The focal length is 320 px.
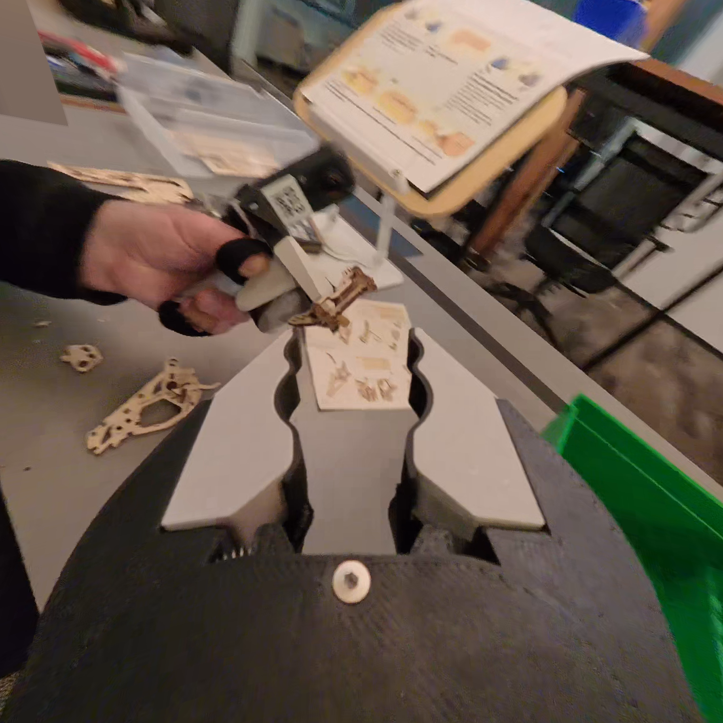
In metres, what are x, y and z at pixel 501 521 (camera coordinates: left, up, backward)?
(-0.027, -0.031, -0.063)

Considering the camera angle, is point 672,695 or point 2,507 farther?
point 2,507

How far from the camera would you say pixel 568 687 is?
40 millimetres

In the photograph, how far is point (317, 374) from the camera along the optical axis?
1.217 ft

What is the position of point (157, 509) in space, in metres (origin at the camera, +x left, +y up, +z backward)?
(0.040, -0.029, -0.062)

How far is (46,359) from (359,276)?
0.29 m

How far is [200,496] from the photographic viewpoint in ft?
0.21

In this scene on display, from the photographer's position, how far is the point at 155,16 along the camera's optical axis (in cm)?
115.9

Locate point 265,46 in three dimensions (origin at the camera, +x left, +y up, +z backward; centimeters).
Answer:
(127.8, 421.3, -421.9)

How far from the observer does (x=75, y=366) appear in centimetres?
27.1

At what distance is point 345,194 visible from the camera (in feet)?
0.94

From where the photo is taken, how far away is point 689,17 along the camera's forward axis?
9.444 ft

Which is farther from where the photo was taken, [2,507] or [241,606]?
[2,507]

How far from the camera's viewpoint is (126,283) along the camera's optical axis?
242 mm

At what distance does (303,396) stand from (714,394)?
3852 millimetres

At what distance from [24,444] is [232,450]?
0.27 m

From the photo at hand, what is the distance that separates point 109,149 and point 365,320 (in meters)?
0.52

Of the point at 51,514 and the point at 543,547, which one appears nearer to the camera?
the point at 543,547

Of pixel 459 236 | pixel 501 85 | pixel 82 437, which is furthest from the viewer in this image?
pixel 459 236

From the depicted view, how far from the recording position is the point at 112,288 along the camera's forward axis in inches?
9.78

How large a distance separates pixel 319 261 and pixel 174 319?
31.8 cm

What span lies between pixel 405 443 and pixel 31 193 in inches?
15.05

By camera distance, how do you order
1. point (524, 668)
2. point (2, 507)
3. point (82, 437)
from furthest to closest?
point (82, 437) → point (2, 507) → point (524, 668)
